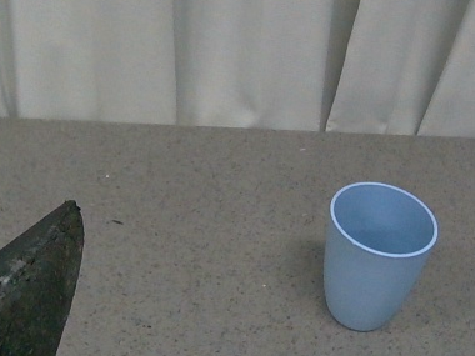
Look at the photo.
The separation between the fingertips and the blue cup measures 33.9 centimetres.
